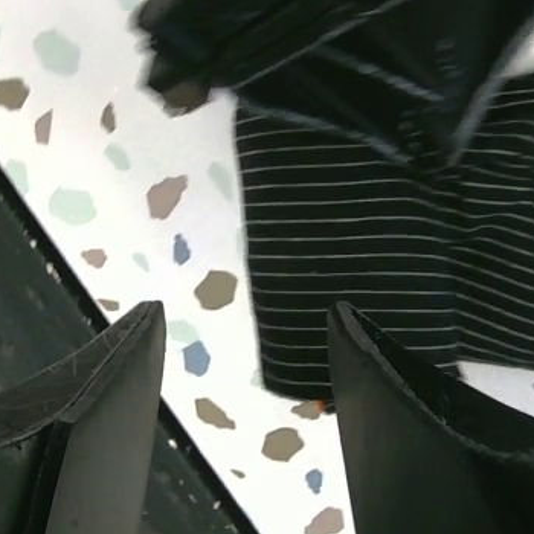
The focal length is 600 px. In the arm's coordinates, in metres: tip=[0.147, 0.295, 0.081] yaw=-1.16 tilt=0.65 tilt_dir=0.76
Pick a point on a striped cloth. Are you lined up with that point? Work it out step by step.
Striped cloth: pixel (519, 257)
Going straight down, the gripper lands at: (274, 267)
Offset right in the picture ≈ 0.072 m
Offset up in the picture ≈ 0.003 m
Picture right, in the arm's axes = (cos(yaw), sin(yaw)) = (cos(-1.16), sin(-1.16)) = (0.399, -0.917)
Picture up, in the arm's axes = (-sin(yaw), cos(yaw)) = (0.917, 0.399)
Move = offset right × picture right + offset up × picture up = 0.072 × (0.399, -0.917) + 0.003 × (0.917, 0.399) = (0.031, -0.065) m
Target = tip + move = (0.147, 0.295) + (0.031, -0.065) = (0.178, 0.230) m
Length of the move = √(0.031² + (-0.065)²) = 0.072 m
Lined up (within 0.02 m)? 0.072 ≥ 0.02, so no
